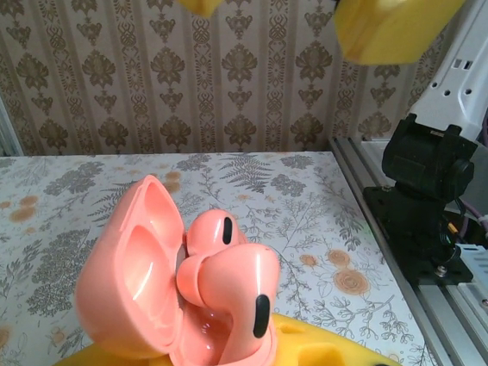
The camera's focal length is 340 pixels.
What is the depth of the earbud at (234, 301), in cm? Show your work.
Physical size ≈ 2.0 cm
Edges: (222, 251), (248, 355)
Size in the image = √((248 - 222)² + (355 - 251)²) = 107 px
Depth = focal length · physical size / size in the image = 340 · 2.0 / 107 = 6.4 cm
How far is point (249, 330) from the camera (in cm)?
6.2
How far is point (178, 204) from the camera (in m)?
0.540
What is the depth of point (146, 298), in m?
0.062
